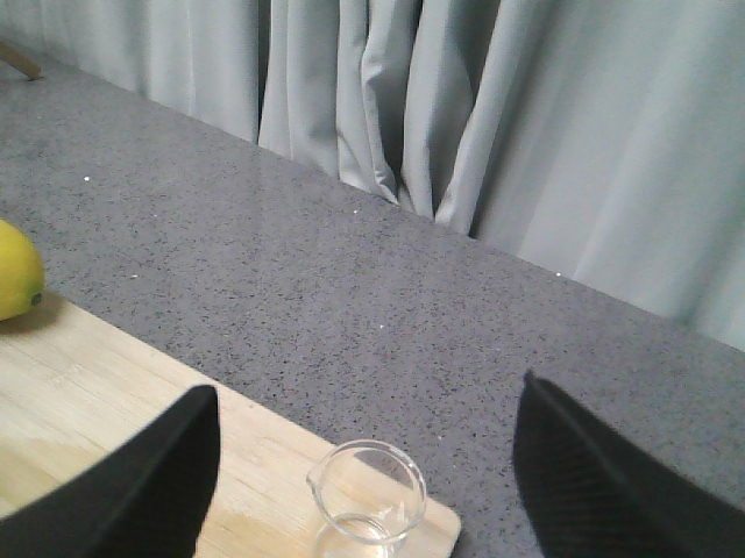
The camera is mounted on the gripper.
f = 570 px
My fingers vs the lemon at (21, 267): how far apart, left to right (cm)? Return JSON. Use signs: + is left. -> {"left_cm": 21.2}
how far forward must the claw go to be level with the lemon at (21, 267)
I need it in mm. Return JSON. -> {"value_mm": 231}
